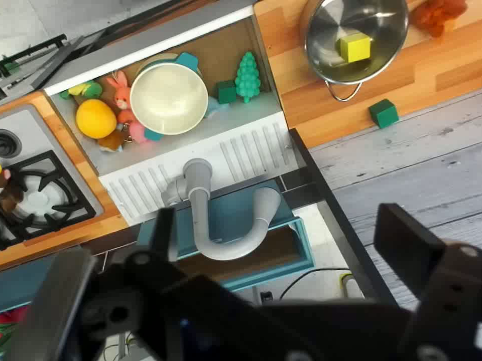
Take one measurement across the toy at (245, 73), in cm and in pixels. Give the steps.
True size ≈ 7.1 cm
Opposite edges: (243, 56), (250, 98)
Apparent size = √((250 - 243)² + (98 - 56)²) = 43 px
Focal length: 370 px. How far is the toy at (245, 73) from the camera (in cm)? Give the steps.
Distance from the camera = focal length · true size / apparent size = 370 · 7.1 / 43 = 61.1 cm
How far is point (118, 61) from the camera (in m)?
0.551
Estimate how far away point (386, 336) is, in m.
0.082
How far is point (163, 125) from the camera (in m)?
0.630
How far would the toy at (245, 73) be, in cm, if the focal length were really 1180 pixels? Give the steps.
Distance from the camera = focal length · true size / apparent size = 1180 · 7.1 / 43 = 194.8 cm
